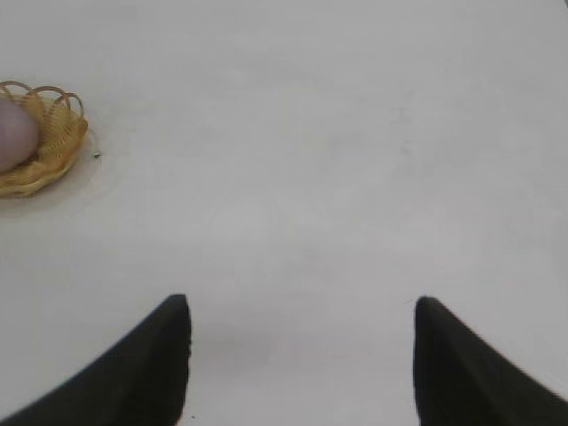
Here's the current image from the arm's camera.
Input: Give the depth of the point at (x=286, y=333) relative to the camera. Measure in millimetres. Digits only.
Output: 356
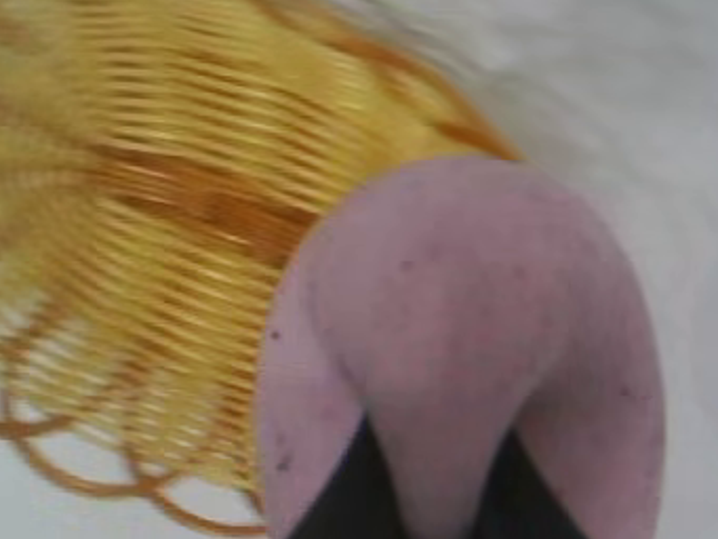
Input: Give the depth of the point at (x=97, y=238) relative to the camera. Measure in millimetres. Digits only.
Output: 274
